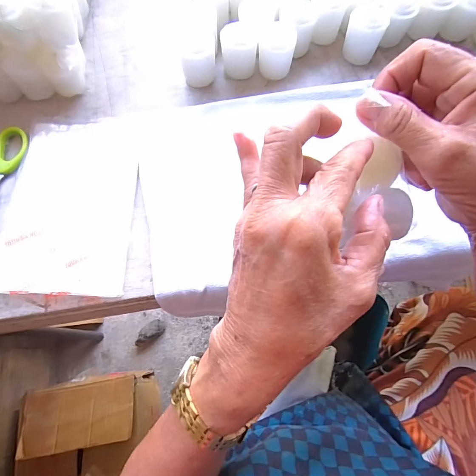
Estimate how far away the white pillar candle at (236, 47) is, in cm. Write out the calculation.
Endpoints: (236, 21), (244, 79)
Actual size ≈ 6.3 cm
Size in pixels = √((244 - 236)² + (79 - 21)²) = 59 px
Focal length ≈ 320 px
Distance = focal length · actual size / size in pixels = 320 · 6.3 / 59 = 34.2 cm
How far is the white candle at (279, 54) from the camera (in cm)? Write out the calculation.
Endpoints: (280, 21), (271, 80)
Actual size ≈ 6.3 cm
Size in pixels = √((280 - 271)² + (80 - 21)²) = 60 px
Distance = focal length · actual size / size in pixels = 320 · 6.3 / 60 = 33.6 cm
